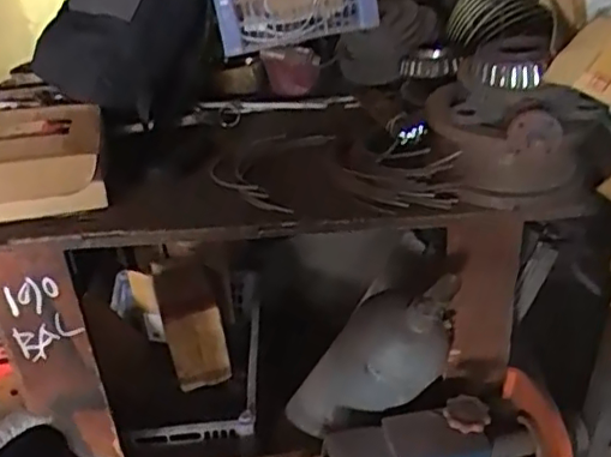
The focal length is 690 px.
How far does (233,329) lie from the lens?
1.533 m

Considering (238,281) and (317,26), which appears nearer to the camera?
(317,26)

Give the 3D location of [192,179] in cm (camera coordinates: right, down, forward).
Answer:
(-16.1, -7.0, 99.3)

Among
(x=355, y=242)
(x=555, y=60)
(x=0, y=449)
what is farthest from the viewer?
(x=355, y=242)

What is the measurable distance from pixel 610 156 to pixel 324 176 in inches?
15.13

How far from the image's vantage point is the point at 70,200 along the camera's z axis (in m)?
0.879

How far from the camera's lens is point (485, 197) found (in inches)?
35.75

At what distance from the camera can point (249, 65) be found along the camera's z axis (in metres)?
1.252

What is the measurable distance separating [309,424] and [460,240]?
0.436m

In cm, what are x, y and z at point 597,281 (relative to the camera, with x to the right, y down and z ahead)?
(57.4, 10.4, 135.3)

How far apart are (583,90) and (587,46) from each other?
69 millimetres

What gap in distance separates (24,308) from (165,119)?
0.360 m

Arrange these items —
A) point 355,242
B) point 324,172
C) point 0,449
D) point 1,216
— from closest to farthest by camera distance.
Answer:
point 0,449, point 1,216, point 324,172, point 355,242

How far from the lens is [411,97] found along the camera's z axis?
43.35 inches

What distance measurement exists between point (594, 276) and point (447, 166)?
62.4 cm

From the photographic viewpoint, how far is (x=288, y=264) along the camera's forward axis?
1.683 metres

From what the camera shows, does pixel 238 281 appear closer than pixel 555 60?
No

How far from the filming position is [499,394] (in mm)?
1148

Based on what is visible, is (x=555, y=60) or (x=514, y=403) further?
(x=514, y=403)

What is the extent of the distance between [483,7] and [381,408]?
74.3 centimetres

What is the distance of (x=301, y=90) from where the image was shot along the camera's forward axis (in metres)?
1.272

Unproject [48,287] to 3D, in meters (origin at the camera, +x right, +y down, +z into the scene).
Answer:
(-0.348, 0.080, 0.947)

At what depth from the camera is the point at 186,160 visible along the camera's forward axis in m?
1.058
